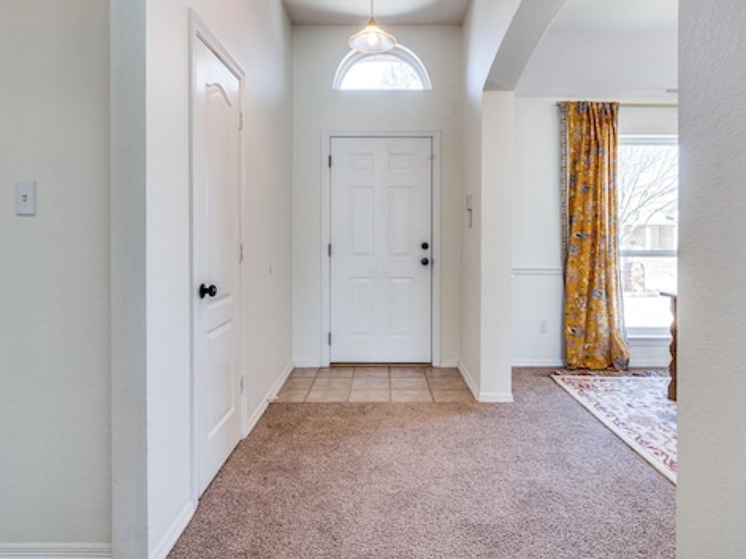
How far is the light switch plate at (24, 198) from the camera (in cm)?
163.3
